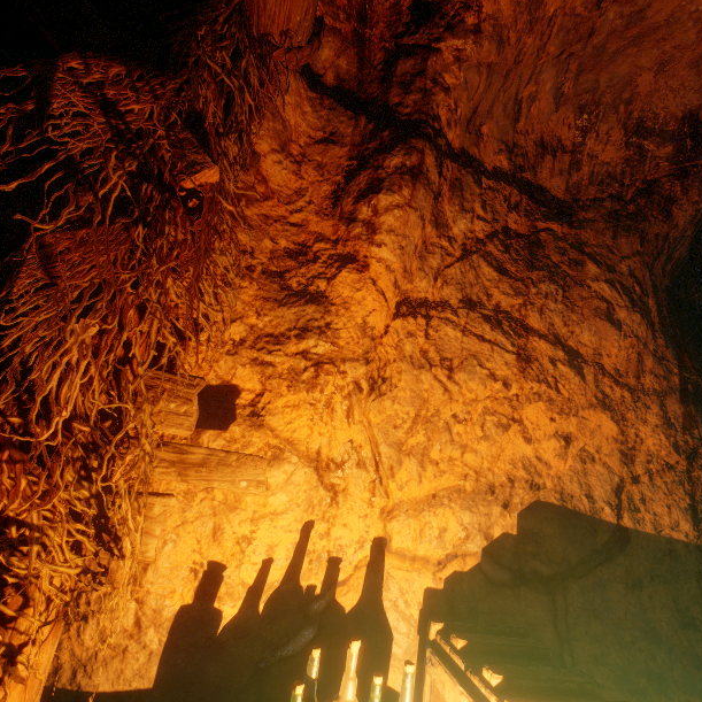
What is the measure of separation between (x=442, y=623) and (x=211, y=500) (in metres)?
1.38

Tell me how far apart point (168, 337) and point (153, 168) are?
1.94 feet

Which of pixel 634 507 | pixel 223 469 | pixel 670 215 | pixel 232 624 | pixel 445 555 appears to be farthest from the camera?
pixel 670 215

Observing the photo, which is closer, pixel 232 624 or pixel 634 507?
pixel 232 624

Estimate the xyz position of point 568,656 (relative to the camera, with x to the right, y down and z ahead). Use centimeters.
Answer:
(131, 185, 222)

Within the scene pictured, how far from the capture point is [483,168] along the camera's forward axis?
8.15 ft

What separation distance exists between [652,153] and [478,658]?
3419 millimetres

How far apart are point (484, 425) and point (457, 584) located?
3.22 ft

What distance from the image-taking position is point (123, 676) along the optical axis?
1.71 meters

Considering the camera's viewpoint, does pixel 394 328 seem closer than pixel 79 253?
No

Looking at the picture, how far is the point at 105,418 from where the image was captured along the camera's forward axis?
4.09 feet

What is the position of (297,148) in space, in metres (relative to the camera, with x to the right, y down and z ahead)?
(-0.31, -1.15, 2.10)

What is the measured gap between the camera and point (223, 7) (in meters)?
1.63

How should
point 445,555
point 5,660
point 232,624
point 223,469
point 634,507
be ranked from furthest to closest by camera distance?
point 634,507 → point 445,555 → point 232,624 → point 223,469 → point 5,660

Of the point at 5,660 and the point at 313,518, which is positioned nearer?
the point at 5,660

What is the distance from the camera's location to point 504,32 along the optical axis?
1.94m

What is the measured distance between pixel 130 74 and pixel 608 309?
300cm

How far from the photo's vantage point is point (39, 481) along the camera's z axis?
1.02 meters

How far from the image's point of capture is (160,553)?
1.75m

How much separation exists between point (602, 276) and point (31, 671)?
343cm

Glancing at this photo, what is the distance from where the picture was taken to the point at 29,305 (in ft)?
3.77

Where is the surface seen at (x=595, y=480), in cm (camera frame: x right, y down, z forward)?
(166, 88, 251)

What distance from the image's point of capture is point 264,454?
1885mm
